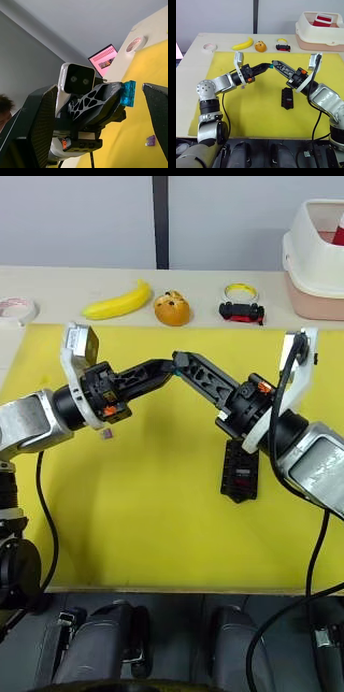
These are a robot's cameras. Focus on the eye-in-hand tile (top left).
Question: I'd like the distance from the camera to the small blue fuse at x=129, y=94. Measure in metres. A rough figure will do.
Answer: 0.11 metres

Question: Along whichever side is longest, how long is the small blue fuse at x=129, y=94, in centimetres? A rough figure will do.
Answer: 2 centimetres

